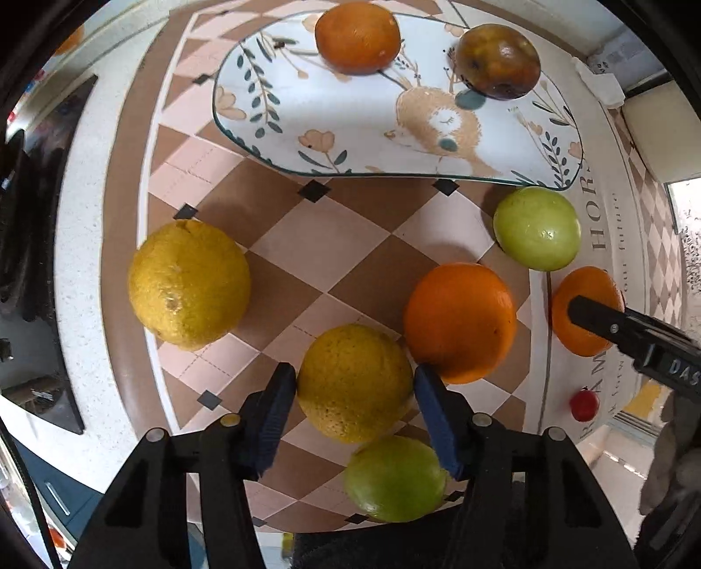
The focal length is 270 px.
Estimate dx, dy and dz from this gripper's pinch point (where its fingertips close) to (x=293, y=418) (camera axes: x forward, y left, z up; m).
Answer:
(0.021, 0.036, -0.040)

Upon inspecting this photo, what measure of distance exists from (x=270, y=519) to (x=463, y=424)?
7.50 inches

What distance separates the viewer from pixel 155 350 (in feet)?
0.461

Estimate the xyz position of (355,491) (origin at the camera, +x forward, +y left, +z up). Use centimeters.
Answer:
(11.8, -0.2, -10.5)

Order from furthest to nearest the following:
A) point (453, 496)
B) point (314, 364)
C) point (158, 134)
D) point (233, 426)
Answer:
point (453, 496)
point (158, 134)
point (314, 364)
point (233, 426)

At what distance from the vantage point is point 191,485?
0.145m

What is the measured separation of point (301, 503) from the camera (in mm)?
155

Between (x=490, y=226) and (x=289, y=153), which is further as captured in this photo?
(x=490, y=226)

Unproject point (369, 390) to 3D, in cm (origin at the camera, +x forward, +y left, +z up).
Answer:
(10.0, -0.6, -3.6)

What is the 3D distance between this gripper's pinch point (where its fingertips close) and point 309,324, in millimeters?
36

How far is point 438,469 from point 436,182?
0.563 ft

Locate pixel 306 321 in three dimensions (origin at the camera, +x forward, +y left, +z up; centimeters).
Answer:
(14.9, 2.6, -1.4)

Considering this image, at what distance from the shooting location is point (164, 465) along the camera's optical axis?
4.8 cm

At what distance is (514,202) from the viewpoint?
0.404 ft

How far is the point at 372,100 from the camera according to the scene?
138 mm

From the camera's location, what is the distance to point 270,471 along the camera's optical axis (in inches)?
5.97

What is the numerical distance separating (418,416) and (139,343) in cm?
19.5

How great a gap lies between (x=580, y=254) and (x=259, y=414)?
25.4 centimetres

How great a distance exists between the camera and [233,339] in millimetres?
146

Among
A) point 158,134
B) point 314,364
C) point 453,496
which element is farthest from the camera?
point 453,496

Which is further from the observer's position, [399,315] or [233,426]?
[399,315]

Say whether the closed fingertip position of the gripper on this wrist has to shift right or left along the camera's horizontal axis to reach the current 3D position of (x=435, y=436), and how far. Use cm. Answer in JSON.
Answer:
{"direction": "right", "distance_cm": 2.9}

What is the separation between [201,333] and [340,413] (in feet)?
0.217

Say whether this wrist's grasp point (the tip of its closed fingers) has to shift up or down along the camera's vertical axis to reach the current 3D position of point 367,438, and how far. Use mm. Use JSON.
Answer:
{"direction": "down", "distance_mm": 27}

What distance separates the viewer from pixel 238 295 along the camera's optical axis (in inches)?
4.36

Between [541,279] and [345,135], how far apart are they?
0.168 m

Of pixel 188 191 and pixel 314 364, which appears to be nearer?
pixel 314 364
